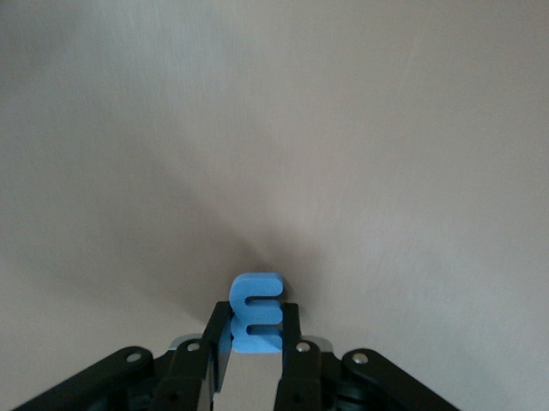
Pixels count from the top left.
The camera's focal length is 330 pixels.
which one is more distant the point at (504, 355) or the point at (84, 27)
Answer:
the point at (504, 355)
Tell me the distance between the camera and the point at (449, 397).
Answer:
6.7 inches
Depth estimate for the point at (512, 110), please.
Answer:
5.9 inches
